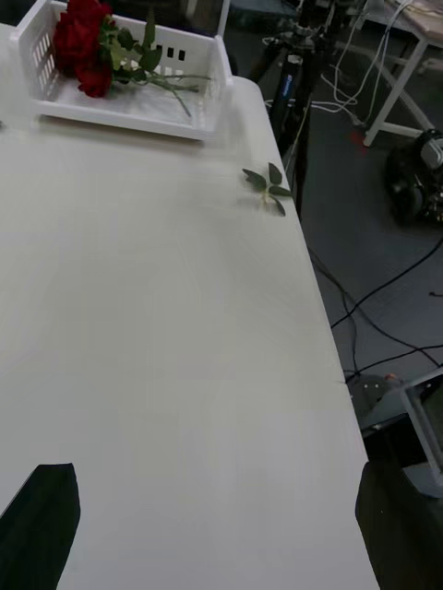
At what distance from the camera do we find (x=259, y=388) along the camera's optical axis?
0.416 m

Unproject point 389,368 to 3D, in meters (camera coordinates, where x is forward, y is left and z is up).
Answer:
(1.457, -0.686, -0.296)

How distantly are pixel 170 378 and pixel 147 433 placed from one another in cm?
6.4

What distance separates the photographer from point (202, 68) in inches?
31.82

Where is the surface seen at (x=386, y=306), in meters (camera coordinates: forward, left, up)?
(1.664, -0.769, -0.052)

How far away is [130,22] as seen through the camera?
73.8cm

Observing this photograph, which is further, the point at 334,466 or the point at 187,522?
the point at 334,466

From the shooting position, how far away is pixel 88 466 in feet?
1.082

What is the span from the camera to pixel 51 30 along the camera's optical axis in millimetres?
702

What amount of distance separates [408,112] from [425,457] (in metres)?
3.480

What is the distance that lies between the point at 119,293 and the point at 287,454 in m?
0.270

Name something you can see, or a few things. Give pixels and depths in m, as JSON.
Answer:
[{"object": "red flowers", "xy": [82, 41], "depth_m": 0.647}, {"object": "leaf sprig", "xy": [267, 187], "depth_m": 0.664}]

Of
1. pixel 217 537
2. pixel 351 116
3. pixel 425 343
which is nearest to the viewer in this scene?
pixel 217 537

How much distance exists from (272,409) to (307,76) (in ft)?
3.432

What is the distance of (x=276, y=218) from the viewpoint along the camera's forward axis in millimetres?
620

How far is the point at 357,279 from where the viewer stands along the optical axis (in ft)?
5.681

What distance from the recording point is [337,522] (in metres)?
0.347

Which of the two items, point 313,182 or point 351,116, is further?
point 351,116
